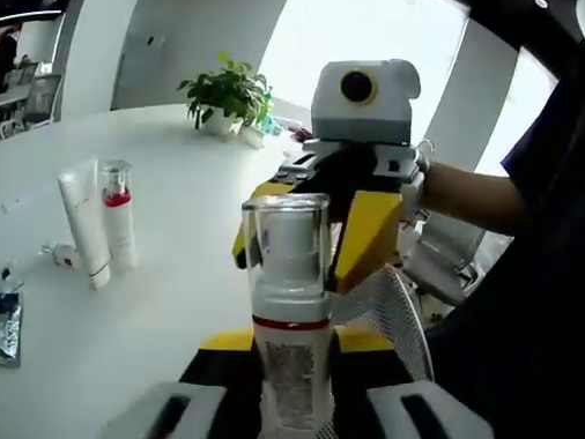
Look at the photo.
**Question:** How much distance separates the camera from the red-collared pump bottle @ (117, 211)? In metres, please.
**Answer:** About 0.255 metres.

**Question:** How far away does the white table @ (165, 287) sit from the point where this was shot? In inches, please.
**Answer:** Looks like 12.6 inches.

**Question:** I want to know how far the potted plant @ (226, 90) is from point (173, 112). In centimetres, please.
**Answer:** Approximately 47.6 centimetres.

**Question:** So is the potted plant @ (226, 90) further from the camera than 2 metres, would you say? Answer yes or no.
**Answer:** No

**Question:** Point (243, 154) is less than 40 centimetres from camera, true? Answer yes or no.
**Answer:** No

